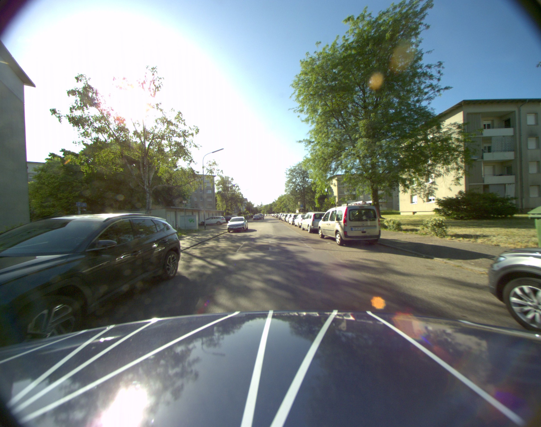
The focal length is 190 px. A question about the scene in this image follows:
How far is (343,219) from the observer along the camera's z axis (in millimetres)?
8158

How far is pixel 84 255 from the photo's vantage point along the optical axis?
2676 mm

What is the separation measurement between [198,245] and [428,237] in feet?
39.6

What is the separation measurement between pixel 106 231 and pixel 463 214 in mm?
22772

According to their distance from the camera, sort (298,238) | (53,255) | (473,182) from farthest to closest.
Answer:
(473,182) → (298,238) → (53,255)

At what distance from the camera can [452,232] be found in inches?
369

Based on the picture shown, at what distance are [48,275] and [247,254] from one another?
6.03 meters

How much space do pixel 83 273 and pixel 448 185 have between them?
108ft

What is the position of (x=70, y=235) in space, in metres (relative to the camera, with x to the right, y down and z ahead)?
(-3.18, 0.31, 3.00)

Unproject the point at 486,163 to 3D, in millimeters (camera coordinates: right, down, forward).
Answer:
(26185, -6333, 23187)

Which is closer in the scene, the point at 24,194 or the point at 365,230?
the point at 365,230

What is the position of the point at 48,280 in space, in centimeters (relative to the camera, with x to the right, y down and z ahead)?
(-258, 76, 220)

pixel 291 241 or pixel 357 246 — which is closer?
pixel 357 246

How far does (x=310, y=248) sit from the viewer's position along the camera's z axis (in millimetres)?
8267

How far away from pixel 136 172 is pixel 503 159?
42919 mm

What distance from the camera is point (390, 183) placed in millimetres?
15361

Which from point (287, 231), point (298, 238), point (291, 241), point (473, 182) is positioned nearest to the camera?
point (291, 241)

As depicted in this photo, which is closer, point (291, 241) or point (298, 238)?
point (291, 241)

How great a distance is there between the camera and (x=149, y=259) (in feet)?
13.0

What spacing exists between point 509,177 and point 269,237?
29.7 meters

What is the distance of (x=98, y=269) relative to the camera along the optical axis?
2.81m

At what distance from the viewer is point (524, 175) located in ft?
71.5

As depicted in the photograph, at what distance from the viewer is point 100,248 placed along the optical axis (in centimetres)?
447
